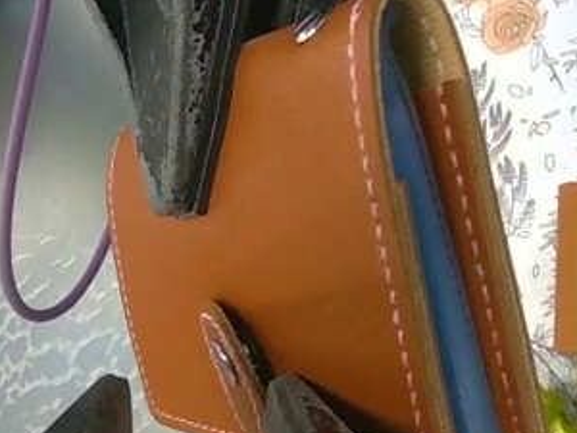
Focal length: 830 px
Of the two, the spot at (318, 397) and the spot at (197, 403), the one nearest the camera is the spot at (318, 397).
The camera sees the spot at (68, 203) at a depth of 557 millimetres.
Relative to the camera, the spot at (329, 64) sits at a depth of 116 millimetres.
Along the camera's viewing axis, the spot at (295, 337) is 139 millimetres out.
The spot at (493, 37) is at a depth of 401 millimetres.
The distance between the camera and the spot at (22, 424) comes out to 515 millimetres.
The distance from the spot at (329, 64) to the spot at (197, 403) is 82 millimetres.
